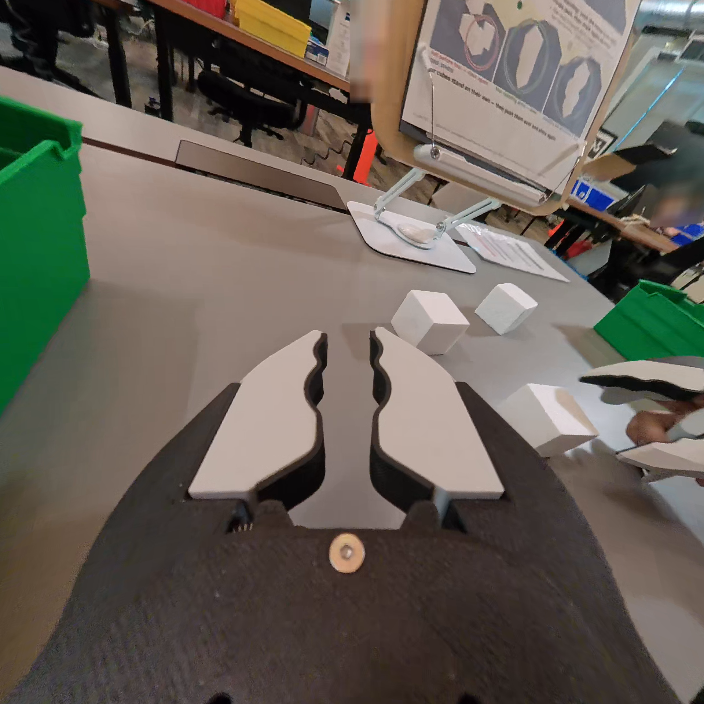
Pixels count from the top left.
At what distance from the camera does the point at x=164, y=472 appear, in cm? Number only. Answer: 6.7
Depth to the point at x=27, y=649, please. Measure in cm. Number only. Answer: 10.8
Guess how far the point at x=41, y=341 is from the lens. Measure in cm. Number only. Answer: 17.2
Compute the depth of the point at x=607, y=544 in camera coordinates. Measure in cm. Number only. Answer: 23.4
Does the point at x=687, y=35 sit beyond the 300 centimeters mark from the camera? Return a boolean. Answer: True
Please determine how far apart the point at x=607, y=544 and the point at x=663, y=301 are. Measure in cm. Number only. Answer: 43.6
which is deeper the point at x=137, y=1 or the point at x=663, y=301 Answer: point at x=137, y=1
